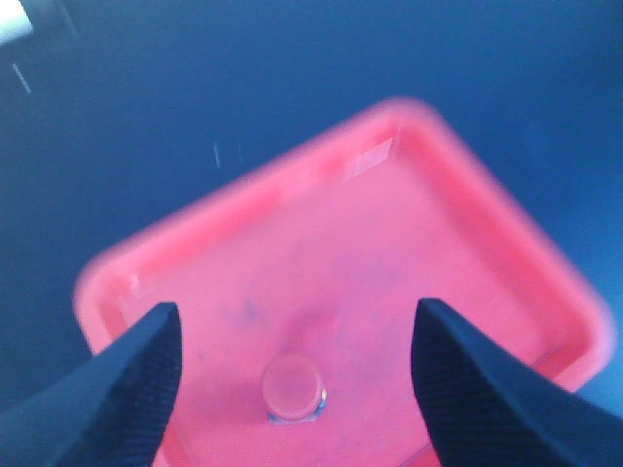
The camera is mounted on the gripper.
Estimate the left/right move needed to align the gripper with the tray at pixel (466, 244). (in cm) Answer: right 14.9 cm
How much does the wrist need to advance for the fingertips to be even with the tray at pixel (466, 244) in cm? Answer: about 28.2 cm
